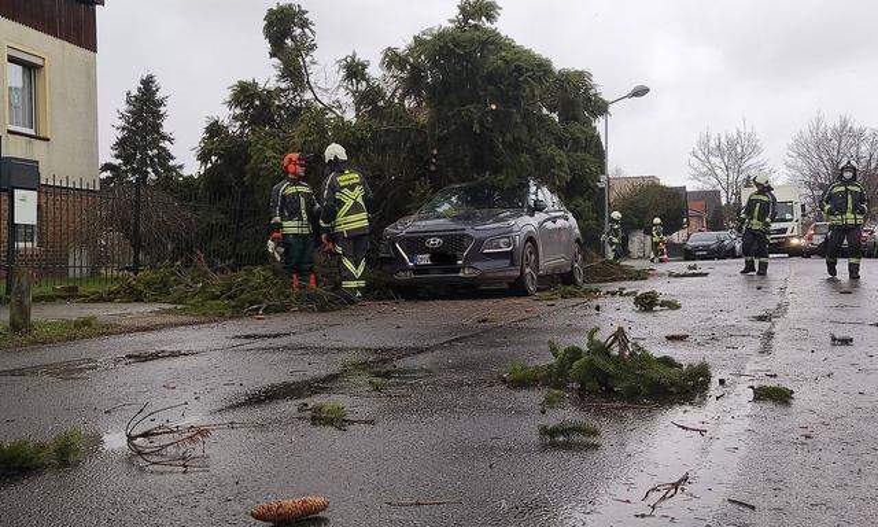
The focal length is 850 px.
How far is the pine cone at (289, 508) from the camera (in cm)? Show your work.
Endpoints: (251, 516), (329, 505)
Actual span ≈ 25.6 cm
Apparent span = √((329 − 251)² + (516 − 505)²) = 79 px
Depth = focal length × actual span ÷ apparent span = 850 × 25.6 ÷ 79 = 275.4 cm
